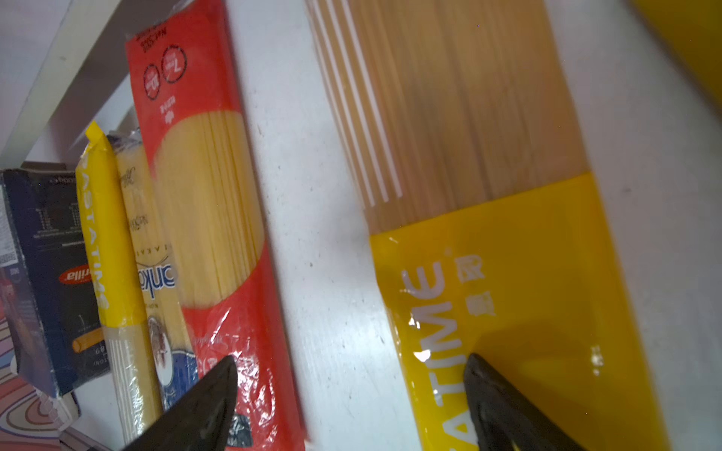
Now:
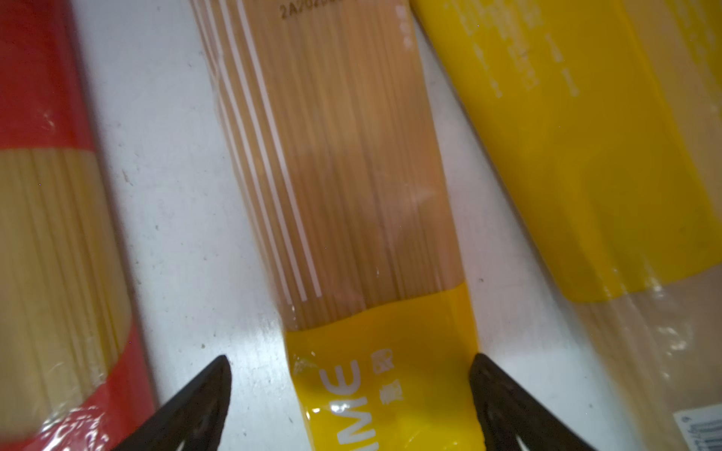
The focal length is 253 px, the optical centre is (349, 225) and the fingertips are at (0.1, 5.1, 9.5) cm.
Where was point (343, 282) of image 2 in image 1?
[422, 181]
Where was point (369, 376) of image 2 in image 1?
[454, 281]
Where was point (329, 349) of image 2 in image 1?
[410, 250]
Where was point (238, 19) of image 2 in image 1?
out of view
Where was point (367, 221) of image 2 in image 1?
[450, 116]
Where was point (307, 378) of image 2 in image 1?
[389, 279]
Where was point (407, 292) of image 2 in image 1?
[500, 190]
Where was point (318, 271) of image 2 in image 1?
[398, 171]
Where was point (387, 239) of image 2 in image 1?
[476, 132]
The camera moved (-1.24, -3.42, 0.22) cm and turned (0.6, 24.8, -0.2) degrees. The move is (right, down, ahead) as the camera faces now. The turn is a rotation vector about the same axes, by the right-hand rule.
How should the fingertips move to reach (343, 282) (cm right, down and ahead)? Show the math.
Same point in image 1: (422, 181)
Lens distortion: small, but non-square pixels can throw off triangulation
Estimated depth ≈ 9.6 cm
Right of the camera ≈ -0.2 cm
Down from the camera ≈ 2.0 cm
From the fingertips = (right, down, depth) − fingertips = (-0.2, 2.0, 9.6) − (0.1, 5.1, 9.5) = (-0.3, -3.1, 0.1) cm
Would the fingertips close on that exact spot? no
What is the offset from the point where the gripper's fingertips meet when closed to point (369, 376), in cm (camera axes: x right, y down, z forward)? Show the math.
Same point in image 1: (454, 281)
Lens distortion: small
Without the rotation = (454, 281) rotated by (-0.6, -24.8, 0.2) degrees = (339, 280)
Parallax in y = 280 − 376 = -96 px
Pixels from centre = 280 − 225 = 55 px
Depth = (focal length × move down − pixels from centre × move ahead) / parallax = (253 × (-3.42) − 55 × 0.22) / (-96) = (-865.26 − 12.1) / (-96) = -877.36 / (-96) = 9.1 cm
Right of the camera ≈ 0.7 cm
Down from the camera ≈ 5.1 cm
From the fingertips = (right, down, depth) − fingertips = (0.7, 5.1, 9.1) − (0.1, 5.1, 9.5) = (0.6, 0.0, -0.4) cm
Would the fingertips close on that exact spot? yes
